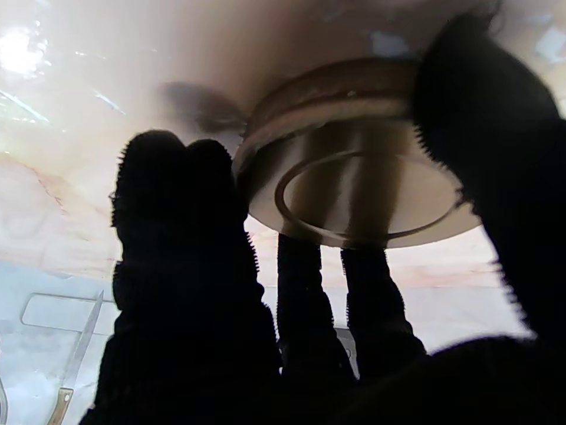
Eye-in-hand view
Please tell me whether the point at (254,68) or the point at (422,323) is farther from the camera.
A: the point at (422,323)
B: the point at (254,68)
A

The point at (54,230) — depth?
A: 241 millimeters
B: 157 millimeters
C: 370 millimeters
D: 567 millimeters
A

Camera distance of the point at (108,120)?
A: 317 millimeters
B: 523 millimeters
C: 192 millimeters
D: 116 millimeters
D

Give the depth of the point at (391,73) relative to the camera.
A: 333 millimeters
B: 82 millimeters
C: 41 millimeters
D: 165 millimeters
B

